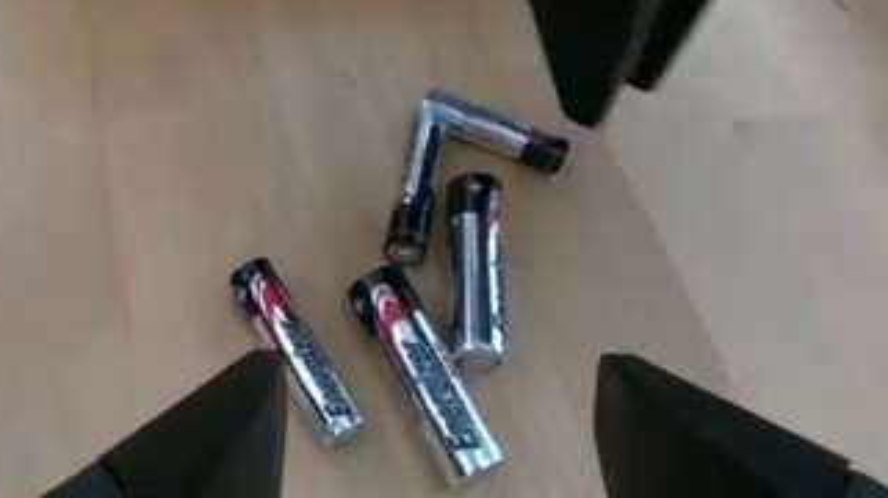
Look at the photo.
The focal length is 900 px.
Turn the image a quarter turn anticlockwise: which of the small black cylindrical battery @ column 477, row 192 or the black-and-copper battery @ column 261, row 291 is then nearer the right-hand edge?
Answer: the black-and-copper battery
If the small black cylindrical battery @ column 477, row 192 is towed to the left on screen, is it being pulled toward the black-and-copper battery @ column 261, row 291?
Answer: yes
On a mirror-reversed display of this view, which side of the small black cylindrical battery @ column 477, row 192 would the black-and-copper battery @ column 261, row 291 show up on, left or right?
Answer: right
